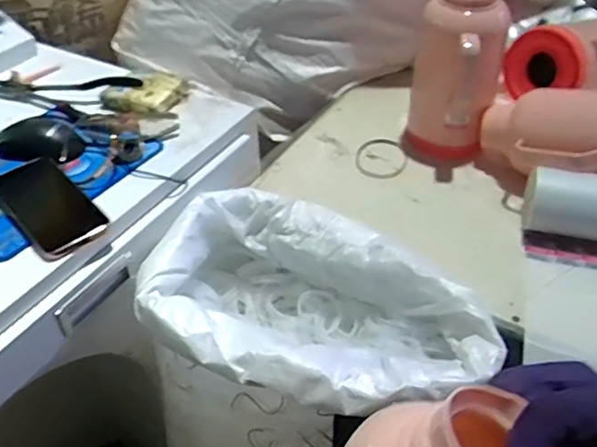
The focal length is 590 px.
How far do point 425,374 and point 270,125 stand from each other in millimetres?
599

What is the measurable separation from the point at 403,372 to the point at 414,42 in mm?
674

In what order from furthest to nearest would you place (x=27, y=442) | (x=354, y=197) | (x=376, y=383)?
(x=27, y=442)
(x=354, y=197)
(x=376, y=383)

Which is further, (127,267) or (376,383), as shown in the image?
(127,267)

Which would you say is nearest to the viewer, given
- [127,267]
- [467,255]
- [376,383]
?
[376,383]

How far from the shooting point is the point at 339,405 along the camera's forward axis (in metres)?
0.598

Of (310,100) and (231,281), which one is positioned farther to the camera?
(310,100)

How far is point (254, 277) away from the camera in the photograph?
0.863m

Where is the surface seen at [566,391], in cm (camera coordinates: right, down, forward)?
(15.7, 9.9, 34.5)

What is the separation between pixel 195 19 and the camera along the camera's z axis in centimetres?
105.4

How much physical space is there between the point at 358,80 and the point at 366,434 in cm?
77.9

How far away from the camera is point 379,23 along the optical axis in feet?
3.447

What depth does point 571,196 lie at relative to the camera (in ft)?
2.505

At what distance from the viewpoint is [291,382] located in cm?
59.9

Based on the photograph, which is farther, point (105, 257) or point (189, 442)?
point (189, 442)

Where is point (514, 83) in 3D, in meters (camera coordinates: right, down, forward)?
(0.377, -0.245, 1.028)

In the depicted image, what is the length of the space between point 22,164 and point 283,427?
1.430 ft

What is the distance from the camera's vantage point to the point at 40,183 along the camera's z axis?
0.679 meters

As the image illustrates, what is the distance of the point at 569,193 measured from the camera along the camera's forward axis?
765mm

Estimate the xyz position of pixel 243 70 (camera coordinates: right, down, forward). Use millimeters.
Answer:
(-98, -273, 1053)

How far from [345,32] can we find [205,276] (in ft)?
1.729

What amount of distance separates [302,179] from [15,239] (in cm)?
40.6

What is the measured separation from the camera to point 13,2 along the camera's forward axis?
1.102 meters
